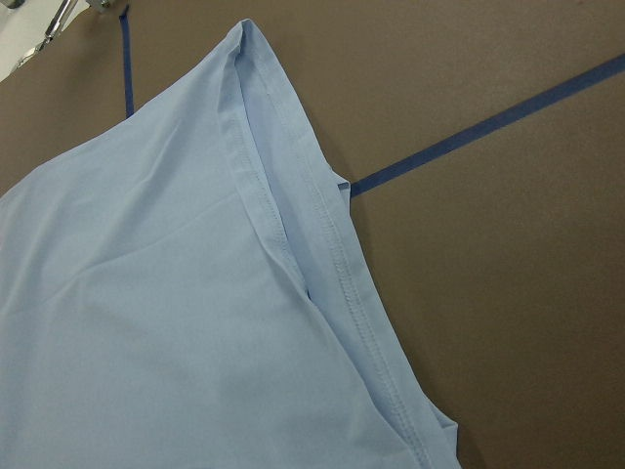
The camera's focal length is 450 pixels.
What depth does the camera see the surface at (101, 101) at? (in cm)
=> 48.7 centimeters
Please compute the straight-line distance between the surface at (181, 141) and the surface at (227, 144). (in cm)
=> 5.4 centimeters
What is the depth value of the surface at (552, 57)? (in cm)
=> 27.4 centimeters
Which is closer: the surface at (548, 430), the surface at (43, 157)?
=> The surface at (548, 430)
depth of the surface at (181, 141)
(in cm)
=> 40.3 centimeters
